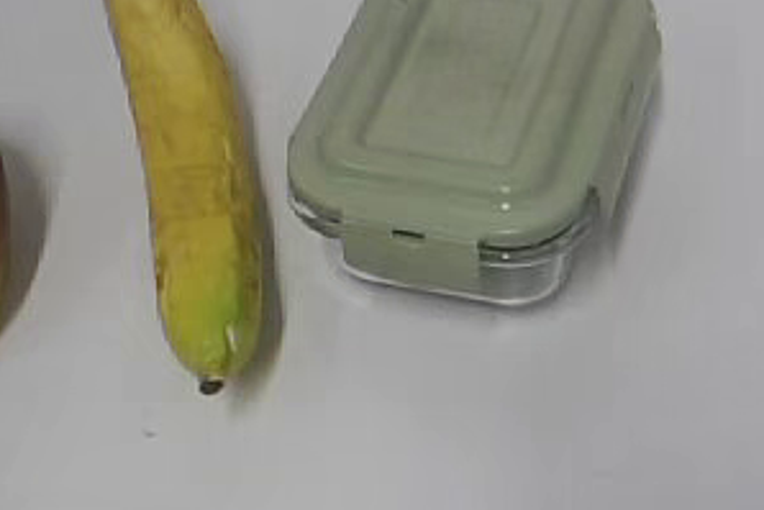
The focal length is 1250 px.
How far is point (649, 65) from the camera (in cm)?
44.5
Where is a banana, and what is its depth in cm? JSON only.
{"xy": [188, 129], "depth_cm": 45.8}
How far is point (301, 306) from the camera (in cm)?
45.0
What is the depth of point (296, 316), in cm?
44.7
